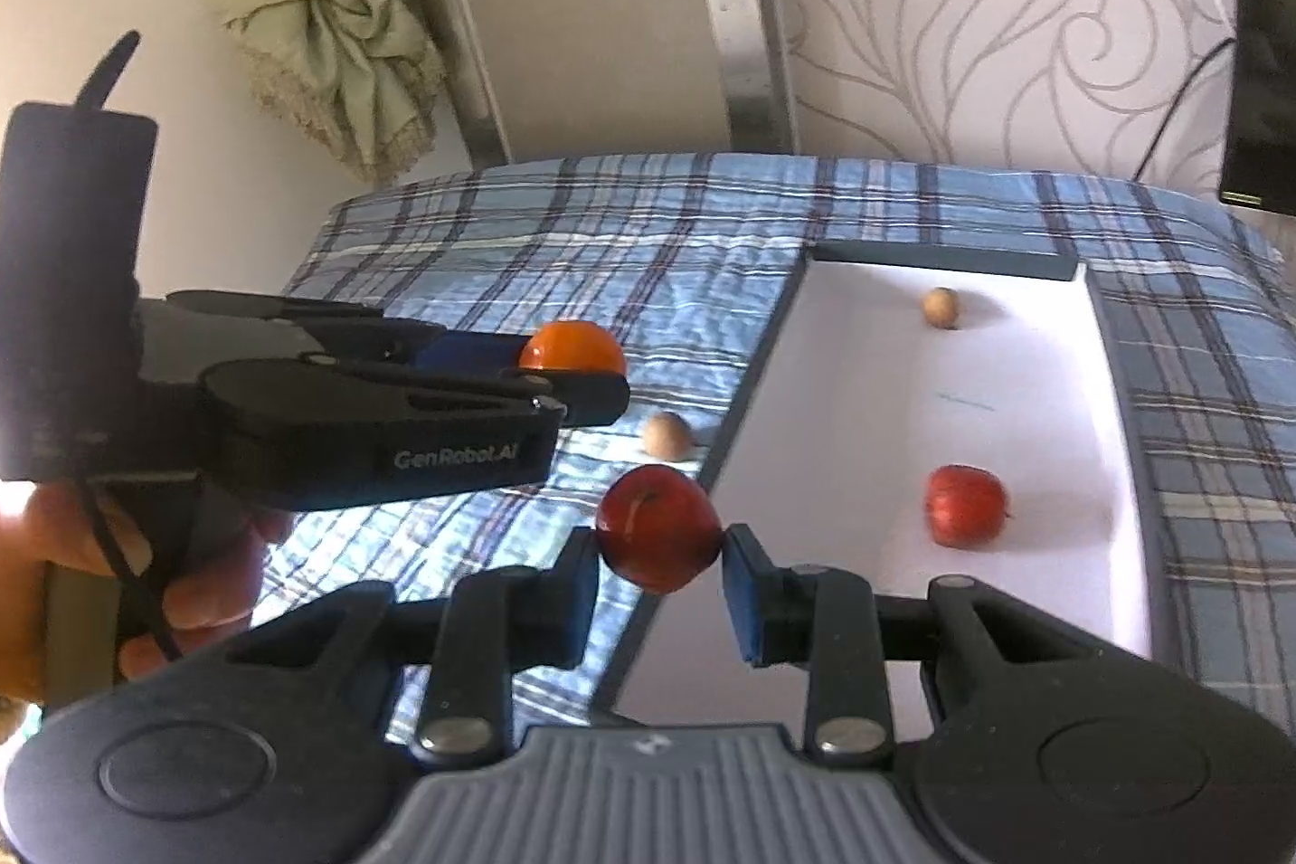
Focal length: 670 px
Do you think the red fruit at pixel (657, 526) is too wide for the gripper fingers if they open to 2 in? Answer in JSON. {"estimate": false}
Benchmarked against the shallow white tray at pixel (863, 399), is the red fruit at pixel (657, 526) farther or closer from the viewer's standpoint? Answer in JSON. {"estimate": "closer"}
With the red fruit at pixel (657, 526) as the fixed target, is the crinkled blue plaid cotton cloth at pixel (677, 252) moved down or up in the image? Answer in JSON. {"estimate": "down"}
